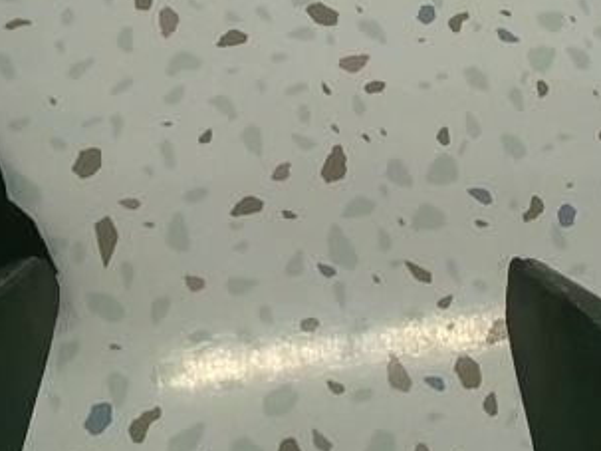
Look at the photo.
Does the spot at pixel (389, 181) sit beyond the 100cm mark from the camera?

nope

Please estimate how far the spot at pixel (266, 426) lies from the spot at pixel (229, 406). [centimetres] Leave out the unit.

2

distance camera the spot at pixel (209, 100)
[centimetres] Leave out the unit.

45

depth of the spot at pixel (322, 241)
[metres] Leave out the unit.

0.44

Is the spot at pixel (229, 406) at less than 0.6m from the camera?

yep

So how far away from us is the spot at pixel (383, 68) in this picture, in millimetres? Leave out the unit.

479

